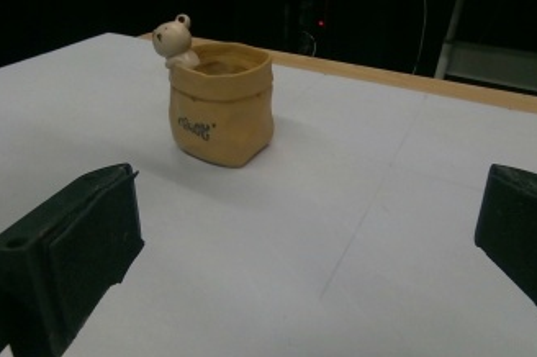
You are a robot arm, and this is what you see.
For my lab report, what is the width of the pot?
Options: 0.013m | 0.024m | 0.043m | 0.078m
0.078m
For this image, determine the depth of the pot.
Options: 0.249m | 0.134m
0.249m
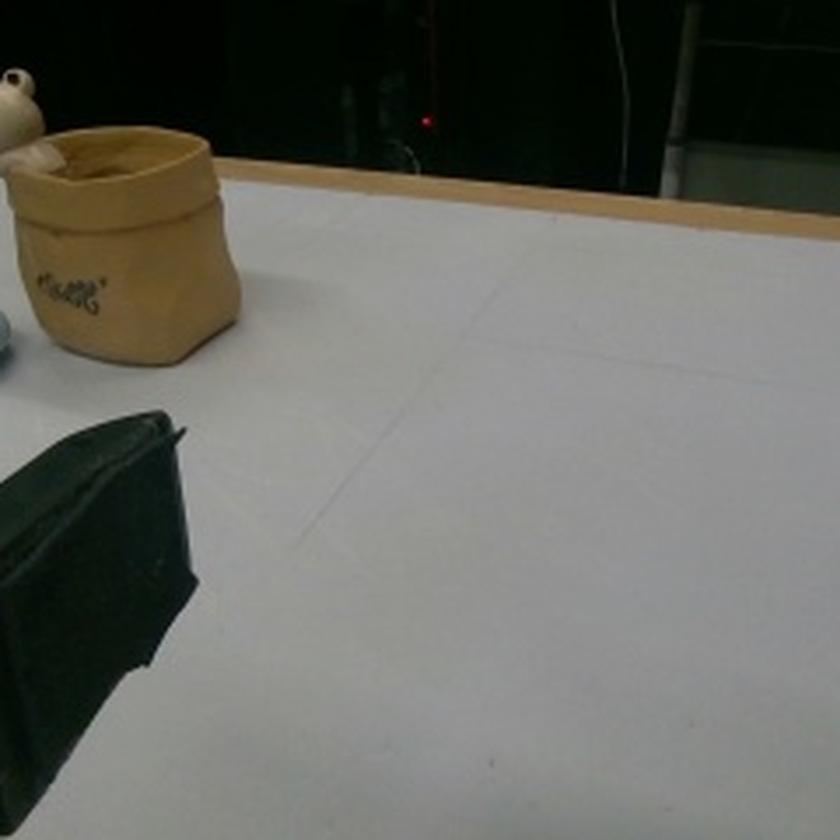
For my lab report, what is the width of the small tan pot?
Options: 0.077m | 0.046m | 0.027m | 0.016m
0.077m
For this image, determine the depth of the small tan pot.
Options: 0.167m | 0.275m
0.275m
